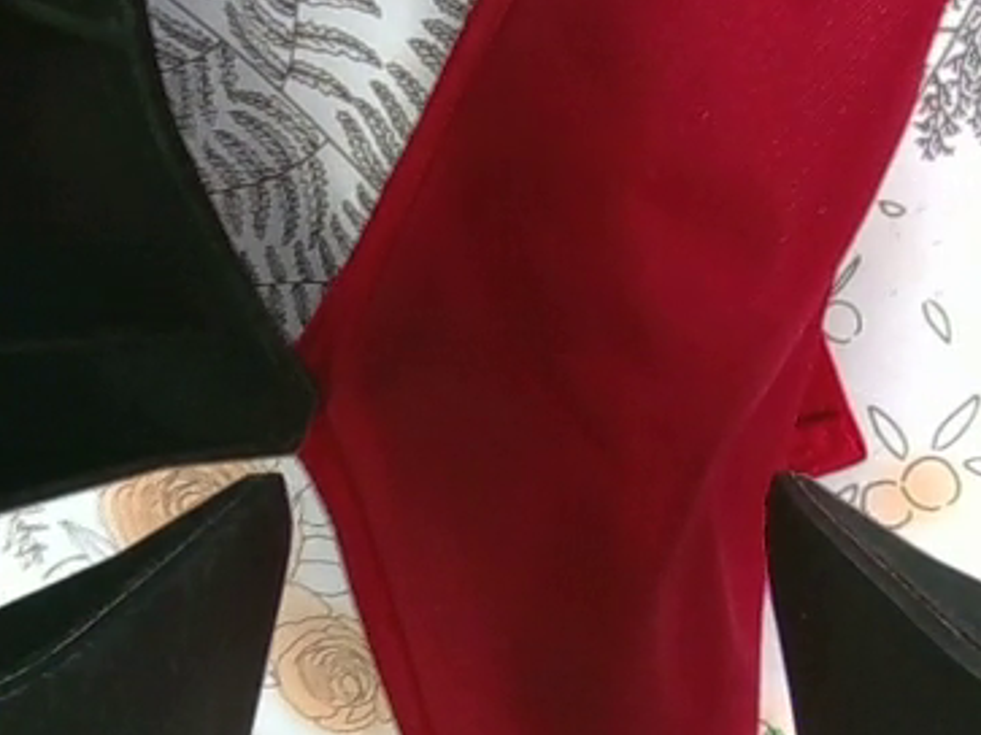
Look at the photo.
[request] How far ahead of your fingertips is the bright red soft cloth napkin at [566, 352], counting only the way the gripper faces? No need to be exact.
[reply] 3 centimeters
